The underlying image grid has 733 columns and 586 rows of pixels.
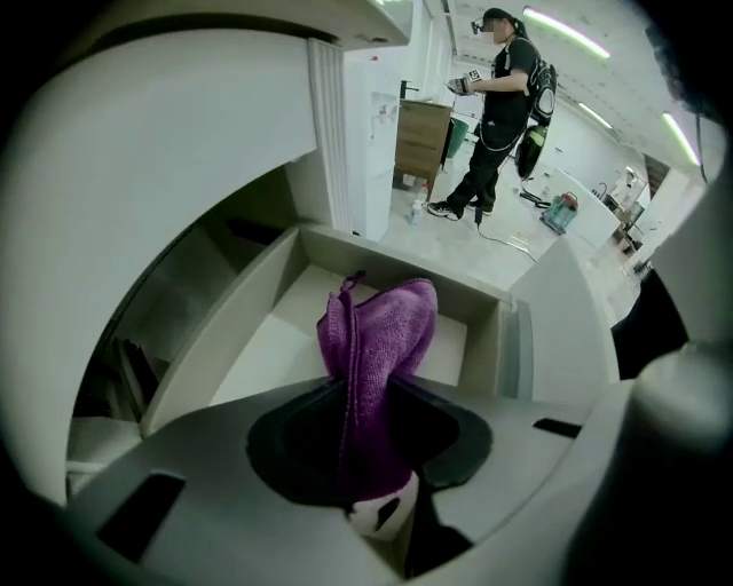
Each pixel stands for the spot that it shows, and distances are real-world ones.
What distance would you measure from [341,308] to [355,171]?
0.65m

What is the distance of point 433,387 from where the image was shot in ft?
0.26

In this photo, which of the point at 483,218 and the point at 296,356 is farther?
the point at 483,218

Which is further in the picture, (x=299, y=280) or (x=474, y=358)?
(x=299, y=280)

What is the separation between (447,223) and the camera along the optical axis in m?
1.17

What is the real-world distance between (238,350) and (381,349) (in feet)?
0.48

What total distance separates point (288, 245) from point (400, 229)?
1039 mm

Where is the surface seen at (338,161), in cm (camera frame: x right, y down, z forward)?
(-2.8, -12.9, 14.5)

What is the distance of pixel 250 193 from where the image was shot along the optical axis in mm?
192

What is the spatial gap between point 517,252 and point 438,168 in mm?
895

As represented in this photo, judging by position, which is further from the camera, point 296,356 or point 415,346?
point 296,356

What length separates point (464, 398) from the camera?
0.203 feet

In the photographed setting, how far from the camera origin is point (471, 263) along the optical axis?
96.0 cm

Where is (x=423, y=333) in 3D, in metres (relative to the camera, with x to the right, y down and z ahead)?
(0.038, 0.028, 0.114)

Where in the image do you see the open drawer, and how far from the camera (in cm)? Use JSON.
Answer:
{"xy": [229, 327], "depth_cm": 12.6}

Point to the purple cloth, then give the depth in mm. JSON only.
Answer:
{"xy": [387, 327], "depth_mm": 103}

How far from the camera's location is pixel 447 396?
6.7cm

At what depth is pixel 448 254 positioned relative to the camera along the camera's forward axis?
99.2cm

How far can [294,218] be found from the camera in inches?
7.61
